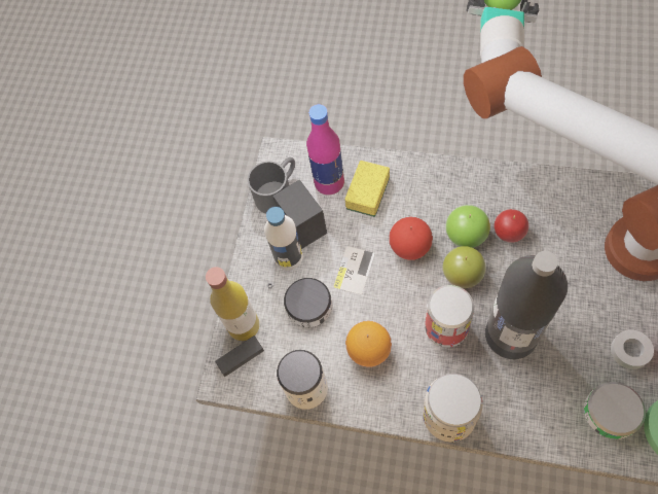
1. Depth of the spot at 205,316 from the viewer? No need to be exact. Answer in a sentence.
The depth of the spot at 205,316 is 2.0 m.
2. Measure how much further back the spot at 293,164 is relative to the can near 614,410. No need to be exact. Answer in a sentence.
Taking the can near 614,410 as the reference, the spot at 293,164 is farther away by 0.2 m.
3. what depth is the spot at 331,303 at
No need to be exact. Answer in a sentence.
The estimated depth of the spot at 331,303 from the camera is 1.3 m.
4. camera to the bottle near 232,306 distance pls
No need to be exact. Answer in a sentence.
Along the camera's viewing axis, the bottle near 232,306 is 1.1 m out.
5. I'd like to know which is nearer the camera: the spot at 513,100 or the spot at 346,130. Answer in a sentence.
Out of the spot at 513,100 and the spot at 346,130, closest to the camera is the spot at 513,100.
6. Distance of the bottle near 232,306 relative to the can near 614,410? No need to be exact. Answer in a sentence.
distance from the can near 614,410 to the bottle near 232,306 is roughly 0.6 m
7. Find the distance between the spot at 248,373 and the spot at 205,316. No need to be exact. Answer in a sentence.
The spot at 205,316 lies at a distance from the spot at 248,373 of about 0.7 m.
